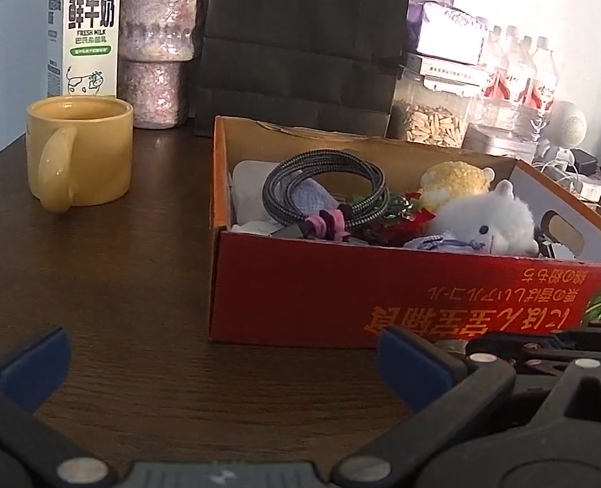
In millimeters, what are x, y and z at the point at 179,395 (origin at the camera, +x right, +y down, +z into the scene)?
(-57, 75, 225)

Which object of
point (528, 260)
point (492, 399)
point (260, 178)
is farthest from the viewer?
point (260, 178)

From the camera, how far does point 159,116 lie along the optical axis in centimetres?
59.3

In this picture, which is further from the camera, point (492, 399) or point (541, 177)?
point (541, 177)

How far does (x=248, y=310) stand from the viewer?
252mm

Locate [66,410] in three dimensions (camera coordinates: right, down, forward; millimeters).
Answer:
(-106, 81, 197)

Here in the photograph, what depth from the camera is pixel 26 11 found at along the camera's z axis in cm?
58.6

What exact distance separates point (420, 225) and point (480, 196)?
52mm

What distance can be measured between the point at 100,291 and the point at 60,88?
33.1cm

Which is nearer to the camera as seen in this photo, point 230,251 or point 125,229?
point 230,251

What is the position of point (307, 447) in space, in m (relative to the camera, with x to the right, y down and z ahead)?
(0.006, 0.095, 0.212)

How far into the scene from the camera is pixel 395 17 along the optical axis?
1.827ft

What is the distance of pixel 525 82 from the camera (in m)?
0.695

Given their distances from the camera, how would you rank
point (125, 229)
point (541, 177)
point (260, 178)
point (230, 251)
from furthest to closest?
point (541, 177) > point (260, 178) > point (125, 229) > point (230, 251)

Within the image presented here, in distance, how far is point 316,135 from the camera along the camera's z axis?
0.444 m

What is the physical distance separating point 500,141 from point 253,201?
44.1cm

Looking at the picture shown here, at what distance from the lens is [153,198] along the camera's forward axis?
1.362 feet

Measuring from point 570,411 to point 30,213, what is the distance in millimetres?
388

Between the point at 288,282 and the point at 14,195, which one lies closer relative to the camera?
the point at 288,282

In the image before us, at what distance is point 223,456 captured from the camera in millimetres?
198

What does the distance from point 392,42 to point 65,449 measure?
60.6 centimetres

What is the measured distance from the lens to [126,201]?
40.1 centimetres

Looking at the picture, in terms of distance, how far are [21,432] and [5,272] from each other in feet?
0.855
